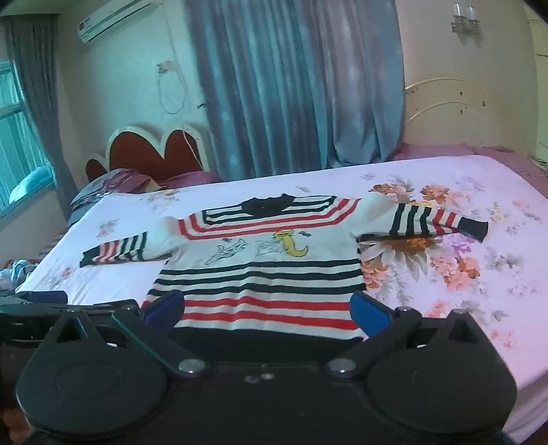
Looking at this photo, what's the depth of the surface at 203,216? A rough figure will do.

About 736 mm

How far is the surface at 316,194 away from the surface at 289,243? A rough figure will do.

About 251 mm

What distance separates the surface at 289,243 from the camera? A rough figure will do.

About 557 mm

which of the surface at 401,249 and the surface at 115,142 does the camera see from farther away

The surface at 115,142

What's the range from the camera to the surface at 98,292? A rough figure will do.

About 517 mm

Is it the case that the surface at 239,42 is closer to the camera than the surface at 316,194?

Nope

